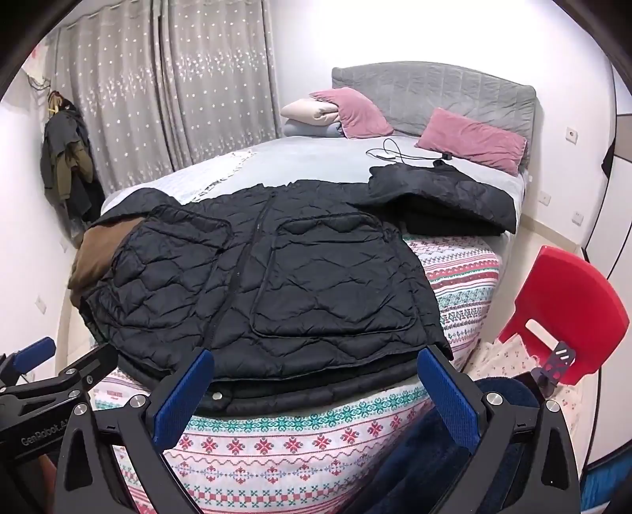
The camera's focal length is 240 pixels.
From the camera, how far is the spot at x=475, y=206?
421 mm
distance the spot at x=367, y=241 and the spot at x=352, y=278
113 mm
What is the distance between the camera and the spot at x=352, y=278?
340 mm
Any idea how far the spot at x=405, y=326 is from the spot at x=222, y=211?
536 mm
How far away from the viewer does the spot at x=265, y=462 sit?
170 mm
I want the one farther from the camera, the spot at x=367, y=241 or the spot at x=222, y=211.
The spot at x=222, y=211
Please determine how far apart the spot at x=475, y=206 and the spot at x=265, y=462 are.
563 mm
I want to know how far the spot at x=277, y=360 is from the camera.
241 mm
